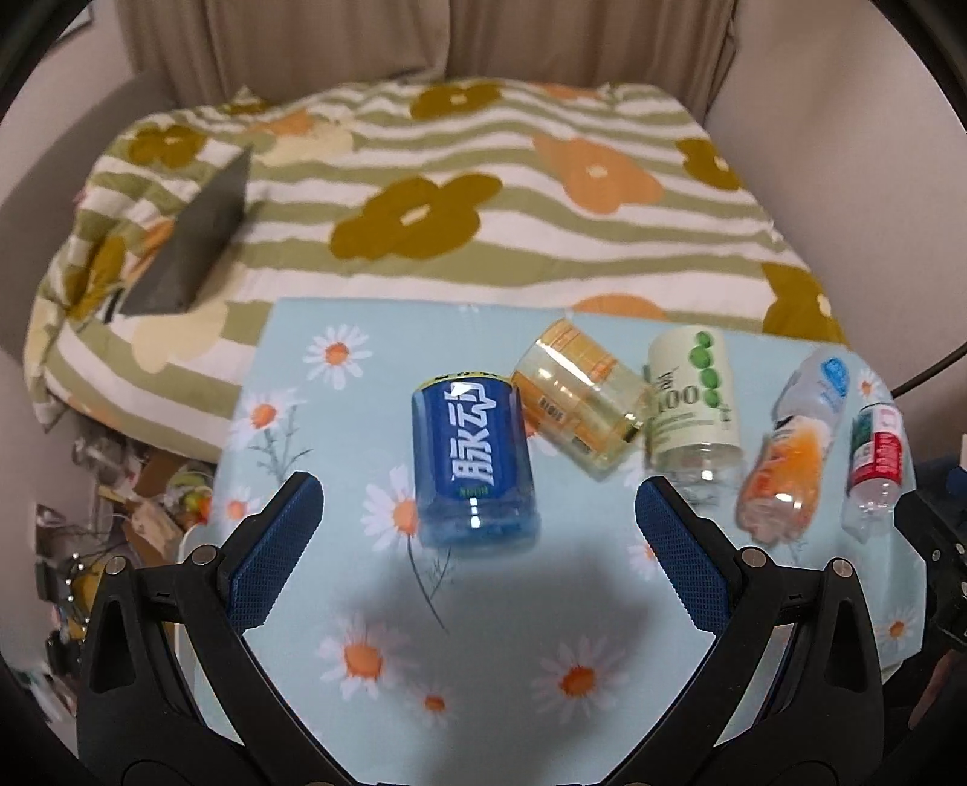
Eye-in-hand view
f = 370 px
### What's the distance from my viewpoint to the cream green-dotted cup @ (692, 405)?
7.6 inches

### What's the distance from my viewpoint to the dark laptop @ (194, 242)?
18.2 inches

### What's the distance from my viewpoint to the yellow cup @ (581, 405)?
7.8 inches

### What's the distance from my viewpoint to the daisy tablecloth @ (484, 653)?
6.9 inches

### What's the distance from my viewpoint to the striped flower quilt @ (484, 200)?
23.1 inches

### What's the distance from my viewpoint to the orange cup @ (780, 478)?
7.1 inches

### How wide is the blue cup @ (472, 460) from the gripper's point of view?
2.3 inches

### How much distance separates the camera from the blue cup @ (472, 460)?
6.8 inches

